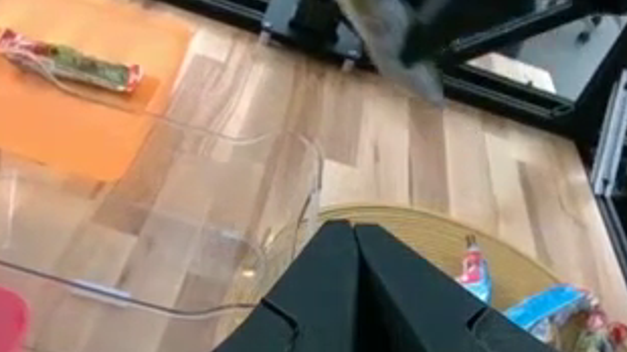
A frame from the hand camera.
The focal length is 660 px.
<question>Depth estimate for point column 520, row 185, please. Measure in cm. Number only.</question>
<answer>73.5</answer>
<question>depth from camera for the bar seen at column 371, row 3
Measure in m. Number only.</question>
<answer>0.347</answer>
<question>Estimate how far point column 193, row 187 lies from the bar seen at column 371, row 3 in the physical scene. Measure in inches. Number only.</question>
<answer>10.8</answer>
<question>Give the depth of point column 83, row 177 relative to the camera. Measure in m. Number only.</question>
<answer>0.529</answer>
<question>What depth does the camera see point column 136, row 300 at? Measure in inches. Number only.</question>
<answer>17.8</answer>
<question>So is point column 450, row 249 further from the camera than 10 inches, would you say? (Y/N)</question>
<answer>Y.</answer>
